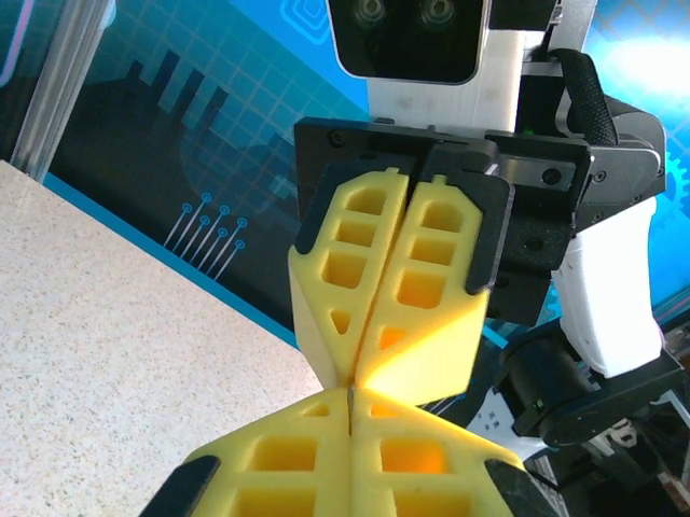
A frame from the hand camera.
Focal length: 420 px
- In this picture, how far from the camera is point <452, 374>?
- 105 millimeters
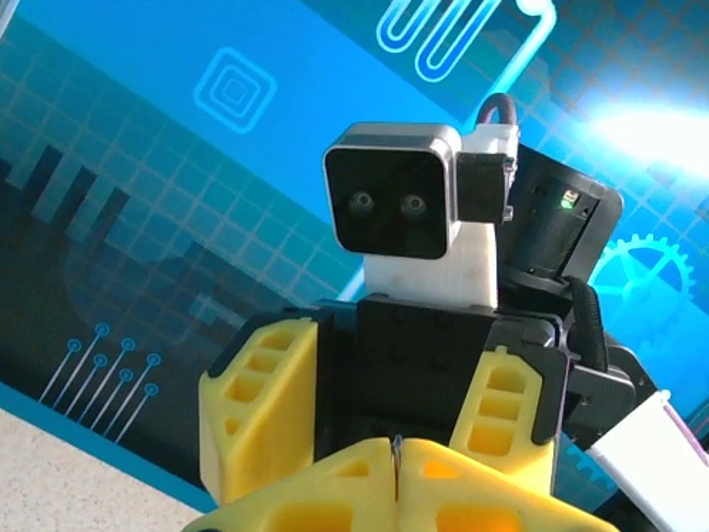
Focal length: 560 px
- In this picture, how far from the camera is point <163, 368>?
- 736 millimeters
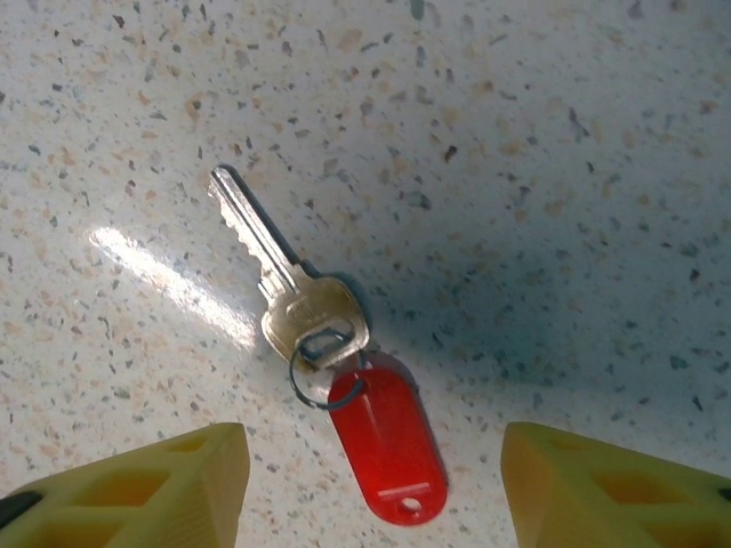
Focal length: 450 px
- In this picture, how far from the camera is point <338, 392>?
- 112 millimeters
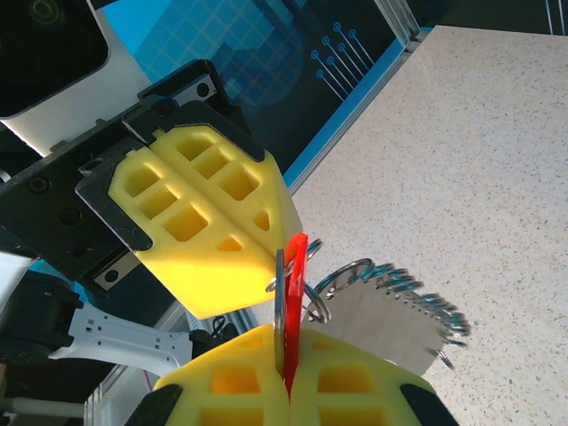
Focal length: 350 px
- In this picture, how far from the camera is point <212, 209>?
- 99 millimeters
